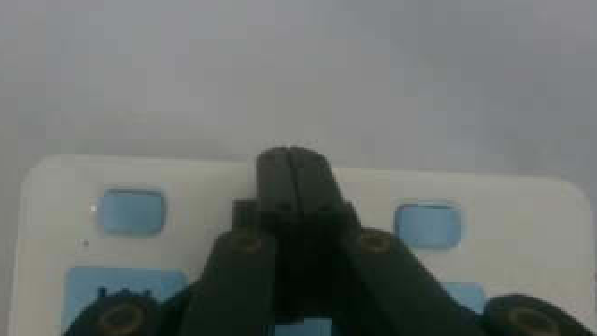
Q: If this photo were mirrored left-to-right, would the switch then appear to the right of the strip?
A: yes
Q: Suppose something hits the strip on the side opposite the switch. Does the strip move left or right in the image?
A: left
